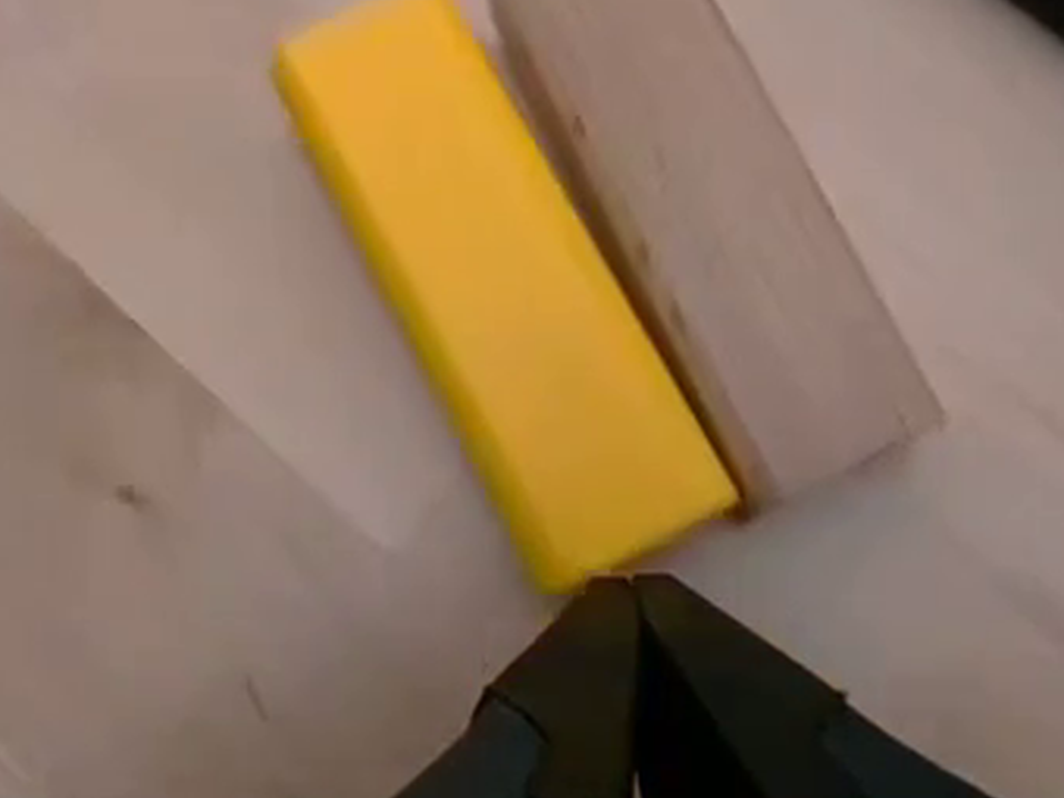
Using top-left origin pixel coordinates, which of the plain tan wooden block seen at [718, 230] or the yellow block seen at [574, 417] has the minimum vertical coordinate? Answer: The plain tan wooden block
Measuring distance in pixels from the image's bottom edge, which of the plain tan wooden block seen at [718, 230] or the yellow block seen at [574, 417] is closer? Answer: The yellow block
